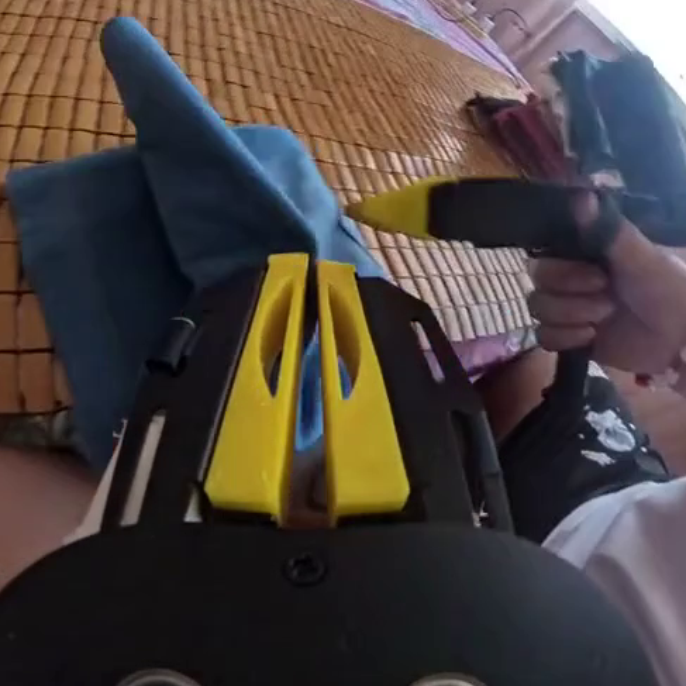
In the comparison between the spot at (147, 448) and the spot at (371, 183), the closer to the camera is the spot at (147, 448).
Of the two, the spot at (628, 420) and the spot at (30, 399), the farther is the spot at (628, 420).
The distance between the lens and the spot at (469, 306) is 20 inches.
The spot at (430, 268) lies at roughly 19 inches from the camera.
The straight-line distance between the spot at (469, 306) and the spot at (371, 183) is 8 inches.
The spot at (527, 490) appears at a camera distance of 17 inches.
